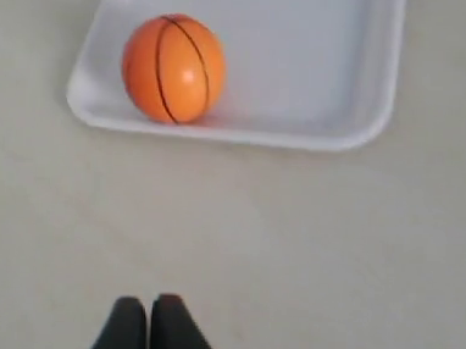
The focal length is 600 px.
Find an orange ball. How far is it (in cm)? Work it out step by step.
Pixel: (172, 57)
Edge pixels: (173, 15), (173, 122)
Apparent size = 122 - 15 = 107 px
Real size ≈ 5.9 cm
Distance from the camera = focal length × real size / apparent size = 600 × 5.9 / 107 = 33.1 cm
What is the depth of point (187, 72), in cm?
32.3
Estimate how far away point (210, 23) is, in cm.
41.0
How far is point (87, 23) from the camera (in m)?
0.445
